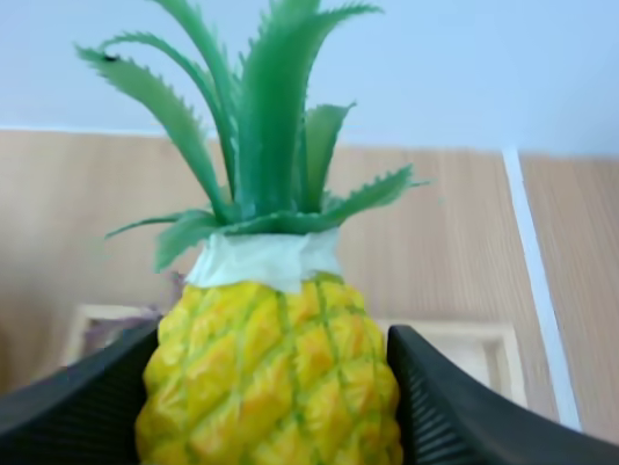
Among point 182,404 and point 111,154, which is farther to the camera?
point 111,154

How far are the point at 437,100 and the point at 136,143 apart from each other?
0.845 feet

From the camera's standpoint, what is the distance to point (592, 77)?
13.22 inches

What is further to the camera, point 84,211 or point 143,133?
point 143,133

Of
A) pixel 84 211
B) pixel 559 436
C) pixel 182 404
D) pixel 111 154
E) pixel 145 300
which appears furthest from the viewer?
pixel 111 154

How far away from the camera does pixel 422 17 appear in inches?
11.71

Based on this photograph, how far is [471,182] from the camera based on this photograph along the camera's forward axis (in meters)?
0.382

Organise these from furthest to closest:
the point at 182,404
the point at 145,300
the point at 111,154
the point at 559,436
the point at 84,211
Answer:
the point at 111,154
the point at 84,211
the point at 145,300
the point at 182,404
the point at 559,436

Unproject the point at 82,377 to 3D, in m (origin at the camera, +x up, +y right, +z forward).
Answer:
(-0.028, -0.044, 0.089)

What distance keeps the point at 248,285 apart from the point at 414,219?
0.905 feet

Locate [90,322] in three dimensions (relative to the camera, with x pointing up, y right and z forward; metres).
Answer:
(-0.062, -0.148, 0.313)

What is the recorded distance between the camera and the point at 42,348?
0.305 meters

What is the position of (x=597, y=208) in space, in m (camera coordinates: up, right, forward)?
(0.021, 0.247, 0.370)

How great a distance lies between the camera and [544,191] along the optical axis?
1.257 feet

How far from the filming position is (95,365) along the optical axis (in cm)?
9.5

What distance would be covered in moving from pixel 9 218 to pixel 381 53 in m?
0.307

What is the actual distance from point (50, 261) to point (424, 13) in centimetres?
31.7

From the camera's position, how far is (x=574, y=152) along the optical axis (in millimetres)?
407

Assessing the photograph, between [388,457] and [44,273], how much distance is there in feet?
1.031

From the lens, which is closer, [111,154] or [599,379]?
[599,379]

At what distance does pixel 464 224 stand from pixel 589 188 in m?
0.133

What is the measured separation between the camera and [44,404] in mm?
78

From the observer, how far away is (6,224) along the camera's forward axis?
1.140ft
